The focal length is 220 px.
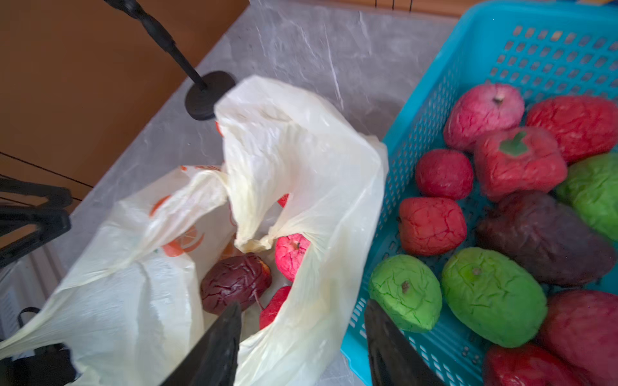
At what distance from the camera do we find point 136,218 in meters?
0.19

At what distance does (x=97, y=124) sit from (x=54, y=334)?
1.442 ft

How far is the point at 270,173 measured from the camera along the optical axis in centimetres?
15.7

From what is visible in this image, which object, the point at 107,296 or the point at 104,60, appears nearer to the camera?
the point at 107,296

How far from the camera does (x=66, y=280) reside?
0.18m

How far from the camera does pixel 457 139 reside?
25.7 centimetres

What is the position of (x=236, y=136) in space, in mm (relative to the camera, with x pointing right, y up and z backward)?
(-46, 34, -150)

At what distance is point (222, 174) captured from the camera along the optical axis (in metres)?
0.17

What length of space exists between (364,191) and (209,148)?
1.164 ft

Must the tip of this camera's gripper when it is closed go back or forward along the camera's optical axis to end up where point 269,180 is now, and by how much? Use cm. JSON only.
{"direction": "forward", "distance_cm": 6.2}

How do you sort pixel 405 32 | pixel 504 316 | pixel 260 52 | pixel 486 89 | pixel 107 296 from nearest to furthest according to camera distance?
pixel 504 316 < pixel 107 296 < pixel 486 89 < pixel 405 32 < pixel 260 52

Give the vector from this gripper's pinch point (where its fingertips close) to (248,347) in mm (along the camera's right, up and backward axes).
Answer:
(-36, -46, -47)

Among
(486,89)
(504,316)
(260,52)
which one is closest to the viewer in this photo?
(504,316)

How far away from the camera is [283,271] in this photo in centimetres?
22.6

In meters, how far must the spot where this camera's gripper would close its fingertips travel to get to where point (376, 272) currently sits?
0.13

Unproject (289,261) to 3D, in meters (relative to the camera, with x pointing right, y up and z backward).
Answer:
(-0.014, -0.067, -0.216)

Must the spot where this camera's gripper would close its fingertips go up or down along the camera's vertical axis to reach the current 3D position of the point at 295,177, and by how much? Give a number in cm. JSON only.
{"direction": "up", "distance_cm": 5.9}

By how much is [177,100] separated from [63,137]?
0.23 m

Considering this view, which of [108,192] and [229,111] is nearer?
[229,111]

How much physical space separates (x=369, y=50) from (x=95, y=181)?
651mm

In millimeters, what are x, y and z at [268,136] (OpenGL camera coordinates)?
(-24, 35, -153)

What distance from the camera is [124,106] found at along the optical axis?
1.598ft

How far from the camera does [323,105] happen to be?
0.15 meters

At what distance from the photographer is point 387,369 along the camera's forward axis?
0.240 ft

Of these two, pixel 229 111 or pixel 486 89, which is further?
pixel 486 89

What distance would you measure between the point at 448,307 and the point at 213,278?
0.25 meters

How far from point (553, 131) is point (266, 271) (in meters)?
0.32
